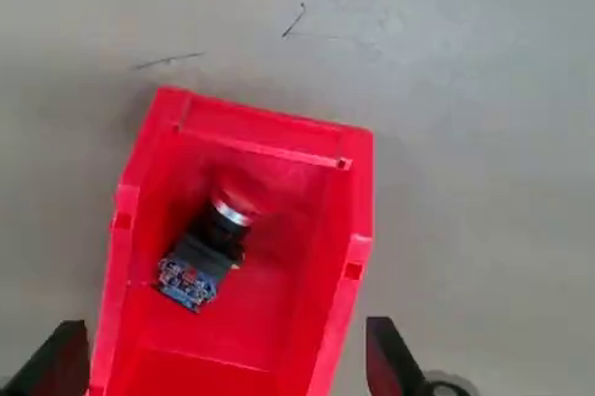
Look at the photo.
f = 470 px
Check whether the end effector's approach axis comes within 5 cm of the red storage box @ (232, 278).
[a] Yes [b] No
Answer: [a]
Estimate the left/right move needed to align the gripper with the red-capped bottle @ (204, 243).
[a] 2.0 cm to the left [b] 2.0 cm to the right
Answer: [a]
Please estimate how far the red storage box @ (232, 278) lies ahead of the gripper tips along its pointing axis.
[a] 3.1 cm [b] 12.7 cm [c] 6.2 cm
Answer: [b]
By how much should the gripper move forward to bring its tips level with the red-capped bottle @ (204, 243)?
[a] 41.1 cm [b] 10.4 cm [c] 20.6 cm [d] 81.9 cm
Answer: [b]
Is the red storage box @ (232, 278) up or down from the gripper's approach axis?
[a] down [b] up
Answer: [a]
